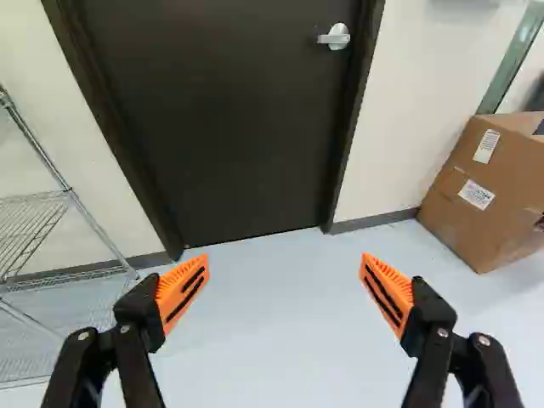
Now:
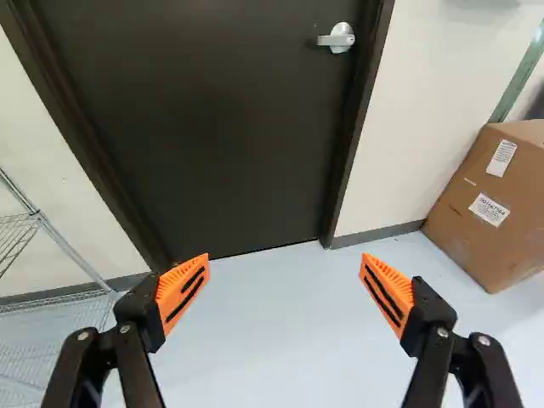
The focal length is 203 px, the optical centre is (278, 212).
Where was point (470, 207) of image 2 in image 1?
[459, 193]
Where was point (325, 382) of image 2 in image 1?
[324, 344]
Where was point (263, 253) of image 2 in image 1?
[267, 238]
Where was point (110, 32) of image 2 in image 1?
[140, 32]
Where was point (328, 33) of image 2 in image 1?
[327, 33]
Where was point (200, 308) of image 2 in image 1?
[210, 282]
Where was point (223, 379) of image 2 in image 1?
[233, 341]
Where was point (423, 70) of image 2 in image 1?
[412, 66]
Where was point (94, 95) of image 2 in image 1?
[124, 87]
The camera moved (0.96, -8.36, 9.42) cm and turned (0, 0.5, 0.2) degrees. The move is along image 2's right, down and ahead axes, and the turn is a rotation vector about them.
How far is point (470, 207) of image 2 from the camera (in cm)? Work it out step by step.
Match in image 1: (459, 193)
Lens distortion: small
Without the rotation = (459, 193) rotated by (0, -0.5, -0.2) degrees = (456, 193)
Disparity in x = 456 - 470 = -14 px
Pixels from centre = 456 - 278 = 178 px
Depth = (focal length * move right - pixels from centre * move ahead) / disparity = (203 * 0.96 - 178 * 9.42) / (-14) = (194.88 - 1676.76) / (-14) = -1481.88 / (-14) = 105.8 cm
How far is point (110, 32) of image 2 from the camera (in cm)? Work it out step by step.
Match in image 1: (140, 32)
Lens distortion: too large to triangulate
Depth by eye ~ 53.3 cm
